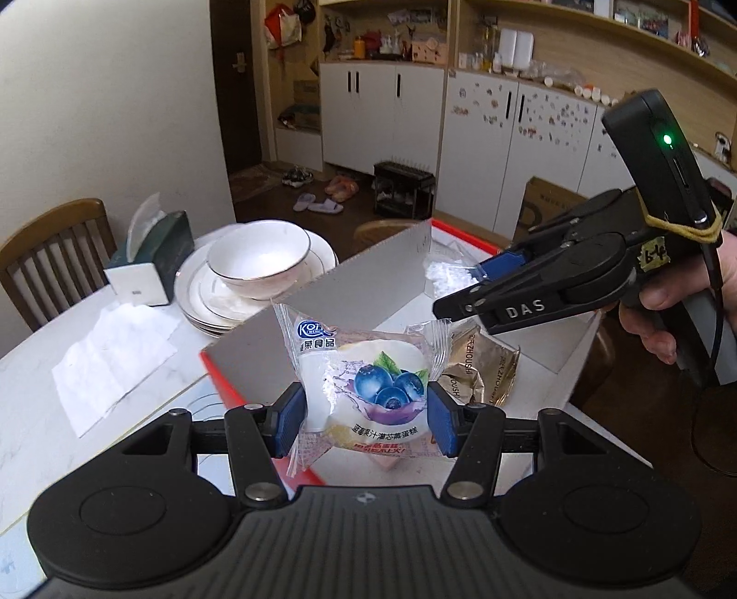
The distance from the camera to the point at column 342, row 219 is 215.5 centimeters.
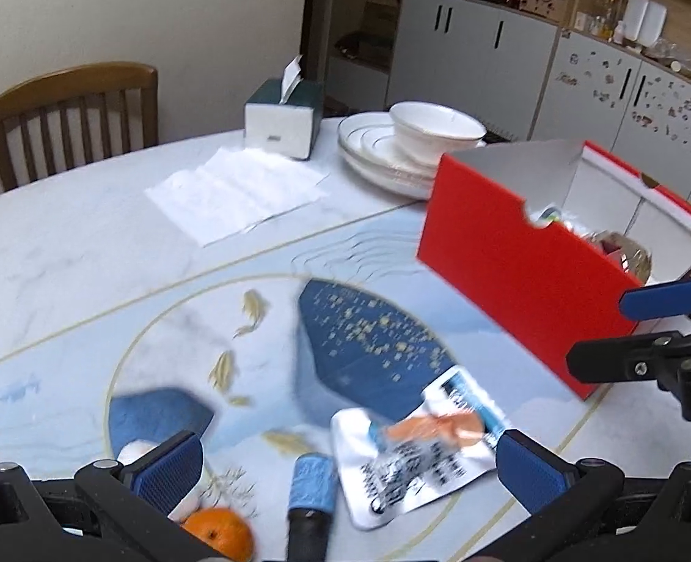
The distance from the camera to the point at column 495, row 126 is 218.2 centimeters.
